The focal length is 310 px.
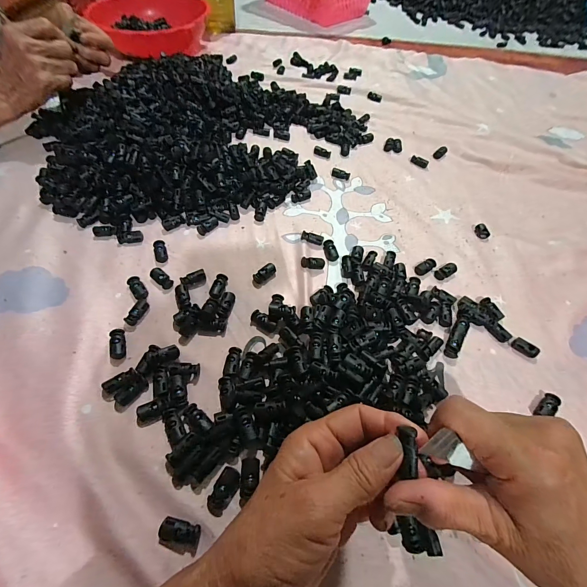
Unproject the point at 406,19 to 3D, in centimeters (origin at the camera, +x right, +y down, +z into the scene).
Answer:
(29.8, -73.0, 81.2)

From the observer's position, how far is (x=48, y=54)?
376 millimetres

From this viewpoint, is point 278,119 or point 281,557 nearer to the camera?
point 281,557

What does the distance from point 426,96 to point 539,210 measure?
0.319 metres

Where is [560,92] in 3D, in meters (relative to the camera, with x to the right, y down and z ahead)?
(0.542, -0.410, 0.636)

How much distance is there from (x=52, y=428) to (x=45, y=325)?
10.0cm

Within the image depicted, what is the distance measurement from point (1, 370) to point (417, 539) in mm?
368

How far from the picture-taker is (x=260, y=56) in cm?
65.1

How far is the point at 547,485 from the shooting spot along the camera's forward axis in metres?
0.159

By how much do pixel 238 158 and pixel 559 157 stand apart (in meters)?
0.515

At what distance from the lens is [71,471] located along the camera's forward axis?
0.230 meters

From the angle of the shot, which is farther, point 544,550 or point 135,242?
point 135,242

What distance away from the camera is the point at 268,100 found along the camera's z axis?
517mm

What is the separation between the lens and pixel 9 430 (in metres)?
0.246

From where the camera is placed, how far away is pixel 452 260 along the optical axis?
1.261 feet

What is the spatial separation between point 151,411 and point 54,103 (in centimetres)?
44.6

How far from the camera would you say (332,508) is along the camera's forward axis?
0.157m

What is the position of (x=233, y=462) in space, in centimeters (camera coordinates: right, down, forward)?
(-4.9, 13.5, 24.7)

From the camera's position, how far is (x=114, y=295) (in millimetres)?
320

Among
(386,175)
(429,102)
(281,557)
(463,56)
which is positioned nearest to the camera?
(281,557)

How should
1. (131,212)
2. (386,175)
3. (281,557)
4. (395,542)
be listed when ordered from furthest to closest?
1. (386,175)
2. (131,212)
3. (395,542)
4. (281,557)

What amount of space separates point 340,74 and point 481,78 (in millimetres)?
307

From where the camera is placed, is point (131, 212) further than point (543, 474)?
Yes
